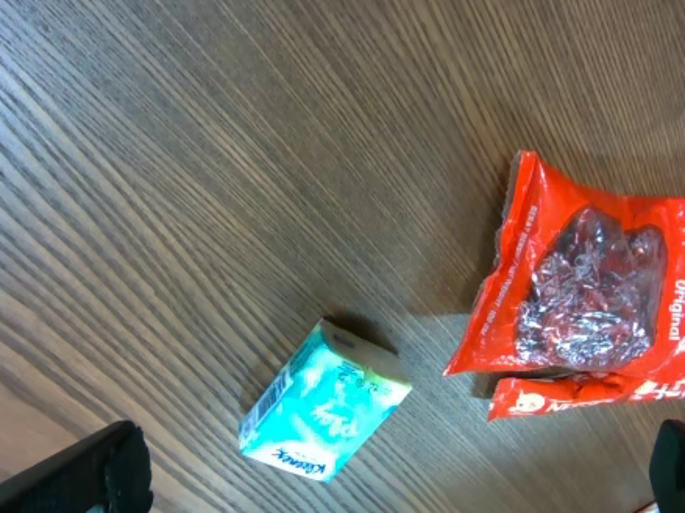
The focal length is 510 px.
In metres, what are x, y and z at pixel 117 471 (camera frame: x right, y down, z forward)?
(-0.038, 0.037, 0.090)

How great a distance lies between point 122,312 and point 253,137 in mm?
97

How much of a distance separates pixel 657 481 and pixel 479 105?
0.529 ft

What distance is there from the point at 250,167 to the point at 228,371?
0.103m

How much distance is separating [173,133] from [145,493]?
138 millimetres

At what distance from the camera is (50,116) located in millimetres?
193

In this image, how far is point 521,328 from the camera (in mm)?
217

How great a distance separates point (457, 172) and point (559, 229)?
0.050m

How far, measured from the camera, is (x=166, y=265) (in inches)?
8.80

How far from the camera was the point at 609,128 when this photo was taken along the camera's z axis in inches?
8.63

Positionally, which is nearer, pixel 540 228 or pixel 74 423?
pixel 540 228

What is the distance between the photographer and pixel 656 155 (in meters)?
0.228

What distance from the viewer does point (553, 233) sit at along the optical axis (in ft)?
0.661

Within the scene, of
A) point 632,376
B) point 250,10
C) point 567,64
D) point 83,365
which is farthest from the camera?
point 632,376

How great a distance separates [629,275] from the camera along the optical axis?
0.702 ft

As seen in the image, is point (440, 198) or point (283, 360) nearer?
point (440, 198)

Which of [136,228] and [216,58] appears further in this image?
[136,228]

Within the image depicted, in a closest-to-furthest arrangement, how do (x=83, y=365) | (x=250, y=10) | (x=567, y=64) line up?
(x=250, y=10) < (x=567, y=64) < (x=83, y=365)

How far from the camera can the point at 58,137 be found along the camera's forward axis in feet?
0.645

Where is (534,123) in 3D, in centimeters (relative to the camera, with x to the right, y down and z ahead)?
(8.4, -5.8, 21.4)

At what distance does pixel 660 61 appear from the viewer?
0.683 ft

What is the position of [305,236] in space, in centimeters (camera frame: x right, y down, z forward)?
(-1.6, -0.9, 22.5)

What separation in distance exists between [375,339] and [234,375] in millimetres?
71
